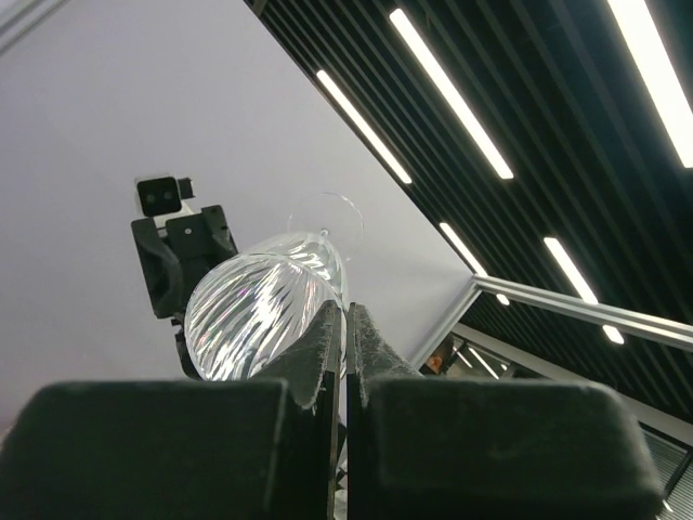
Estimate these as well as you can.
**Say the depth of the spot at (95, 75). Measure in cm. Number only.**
74.1

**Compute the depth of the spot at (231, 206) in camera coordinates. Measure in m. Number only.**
0.857

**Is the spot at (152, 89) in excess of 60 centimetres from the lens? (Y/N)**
Y

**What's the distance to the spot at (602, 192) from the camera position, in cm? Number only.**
217.8

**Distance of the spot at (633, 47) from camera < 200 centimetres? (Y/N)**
Y

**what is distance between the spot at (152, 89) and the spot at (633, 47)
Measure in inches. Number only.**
63.1

